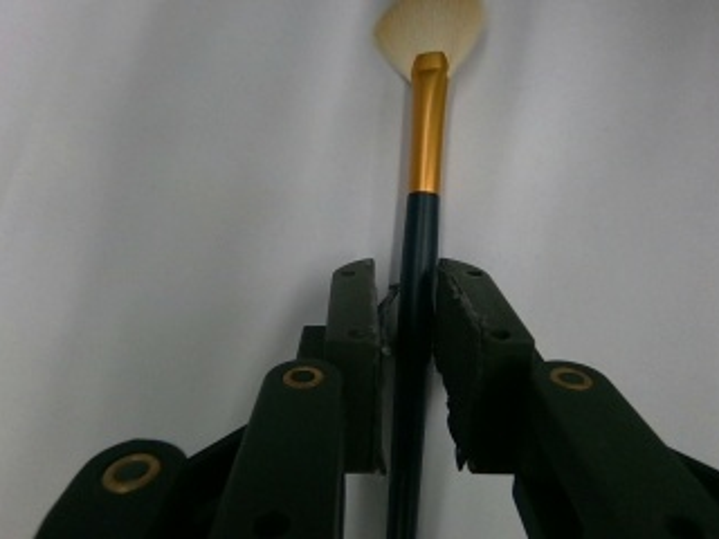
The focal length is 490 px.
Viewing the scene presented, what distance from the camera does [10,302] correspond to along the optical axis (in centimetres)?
11.4

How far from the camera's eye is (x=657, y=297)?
0.381 feet

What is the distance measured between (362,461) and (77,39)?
0.12 metres

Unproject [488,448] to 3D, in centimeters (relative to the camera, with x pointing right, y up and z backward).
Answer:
(2.0, -2.7, -7.5)

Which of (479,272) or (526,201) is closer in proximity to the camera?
(479,272)

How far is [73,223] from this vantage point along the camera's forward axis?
0.12 m

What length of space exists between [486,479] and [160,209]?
9.9 centimetres

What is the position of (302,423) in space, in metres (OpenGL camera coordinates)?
(-0.007, -0.018, -0.057)

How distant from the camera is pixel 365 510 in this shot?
105 millimetres

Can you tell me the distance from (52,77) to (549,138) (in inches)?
4.92

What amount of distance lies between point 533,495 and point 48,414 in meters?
0.10

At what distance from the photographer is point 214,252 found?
0.12 metres

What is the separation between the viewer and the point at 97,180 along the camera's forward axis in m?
0.12

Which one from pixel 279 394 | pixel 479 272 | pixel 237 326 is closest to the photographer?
pixel 279 394

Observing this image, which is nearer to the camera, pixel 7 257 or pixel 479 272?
pixel 479 272

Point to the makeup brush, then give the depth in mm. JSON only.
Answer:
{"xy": [414, 279], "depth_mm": 98}

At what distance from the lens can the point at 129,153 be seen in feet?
0.39

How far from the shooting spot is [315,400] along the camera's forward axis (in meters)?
0.06
